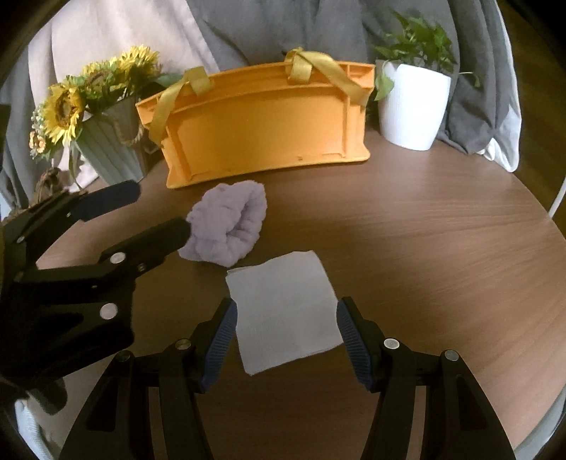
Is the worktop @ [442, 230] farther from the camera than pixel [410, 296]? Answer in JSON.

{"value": true}

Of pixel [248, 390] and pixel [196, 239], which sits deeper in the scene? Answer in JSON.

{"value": "pixel [196, 239]"}

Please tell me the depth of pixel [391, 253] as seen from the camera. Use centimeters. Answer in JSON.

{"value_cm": 17.8}

